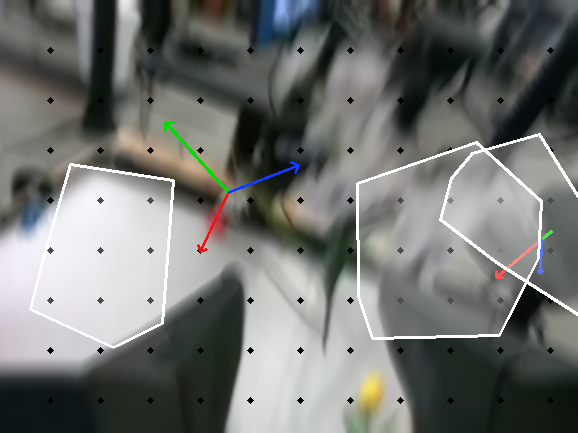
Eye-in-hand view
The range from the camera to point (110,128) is 260.2 centimeters.
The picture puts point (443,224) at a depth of 33.3 centimeters.
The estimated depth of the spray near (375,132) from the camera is 32.0 centimeters.
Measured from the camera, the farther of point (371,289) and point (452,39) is point (371,289).
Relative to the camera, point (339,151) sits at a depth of 32.0 centimeters.
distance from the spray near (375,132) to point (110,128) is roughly 266.9 centimeters
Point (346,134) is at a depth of 32.5 centimeters.
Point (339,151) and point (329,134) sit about 2.1 centimeters from each other.
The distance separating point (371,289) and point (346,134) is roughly 54.9 centimeters.
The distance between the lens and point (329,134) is 32.9 centimeters.
